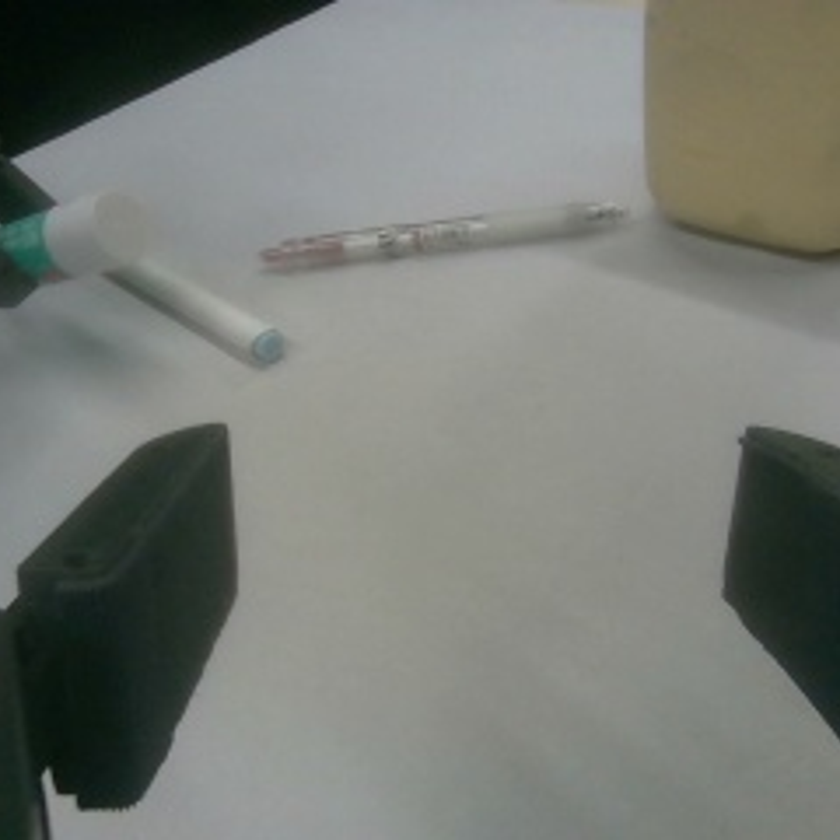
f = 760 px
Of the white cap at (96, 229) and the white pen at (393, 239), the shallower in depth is the white cap.
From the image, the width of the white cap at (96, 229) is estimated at 0.9 inches.
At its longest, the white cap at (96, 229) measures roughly 1.5 inches.
